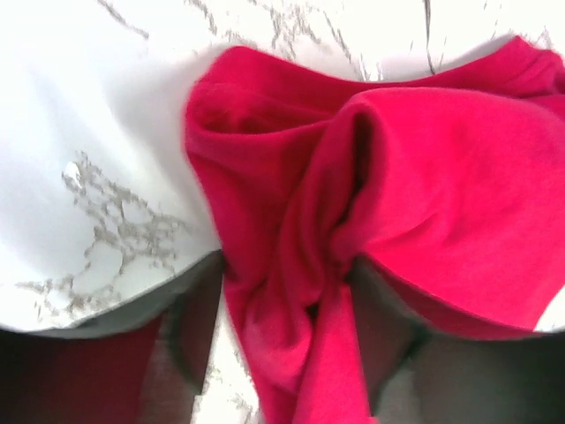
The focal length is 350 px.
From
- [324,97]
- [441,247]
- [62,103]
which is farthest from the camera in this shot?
[441,247]

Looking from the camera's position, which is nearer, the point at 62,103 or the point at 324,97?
the point at 62,103

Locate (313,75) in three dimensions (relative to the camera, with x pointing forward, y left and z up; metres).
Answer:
(0.133, -0.010, 0.053)

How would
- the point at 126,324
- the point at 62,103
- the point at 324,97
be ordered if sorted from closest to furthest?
the point at 126,324
the point at 62,103
the point at 324,97

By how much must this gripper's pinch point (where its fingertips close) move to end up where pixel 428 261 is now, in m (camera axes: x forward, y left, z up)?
(0.008, -0.066, -0.003)

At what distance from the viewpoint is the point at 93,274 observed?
133 millimetres

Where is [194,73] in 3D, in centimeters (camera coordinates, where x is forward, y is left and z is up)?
(12.2, 3.3, 4.9)

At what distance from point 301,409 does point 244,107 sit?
0.432 feet

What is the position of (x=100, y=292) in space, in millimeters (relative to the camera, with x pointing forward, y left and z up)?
(137, 75, -32)

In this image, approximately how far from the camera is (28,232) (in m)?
0.119

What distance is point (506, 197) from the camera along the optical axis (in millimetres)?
156

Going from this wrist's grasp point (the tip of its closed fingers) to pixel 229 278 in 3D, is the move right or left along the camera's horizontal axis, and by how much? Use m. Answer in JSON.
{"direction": "left", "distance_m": 0.023}

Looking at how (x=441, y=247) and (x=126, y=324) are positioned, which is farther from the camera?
(x=441, y=247)

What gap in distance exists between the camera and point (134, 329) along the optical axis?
0.220ft

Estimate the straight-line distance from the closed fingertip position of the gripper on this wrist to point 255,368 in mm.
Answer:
56

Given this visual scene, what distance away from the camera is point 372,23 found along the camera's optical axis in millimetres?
140

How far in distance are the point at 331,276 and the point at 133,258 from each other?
0.258 feet

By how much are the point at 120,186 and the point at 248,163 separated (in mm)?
48

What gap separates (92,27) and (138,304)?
8.6cm

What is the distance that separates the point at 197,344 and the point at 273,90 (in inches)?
3.61

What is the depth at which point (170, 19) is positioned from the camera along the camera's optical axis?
0.371ft

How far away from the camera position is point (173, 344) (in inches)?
3.25

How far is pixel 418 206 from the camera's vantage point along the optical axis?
0.449 feet

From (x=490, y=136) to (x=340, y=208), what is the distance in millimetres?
76

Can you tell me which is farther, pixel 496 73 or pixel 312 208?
pixel 496 73

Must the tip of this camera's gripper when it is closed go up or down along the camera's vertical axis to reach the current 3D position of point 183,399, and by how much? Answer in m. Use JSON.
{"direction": "down", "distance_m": 0.030}

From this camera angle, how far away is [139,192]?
129 mm
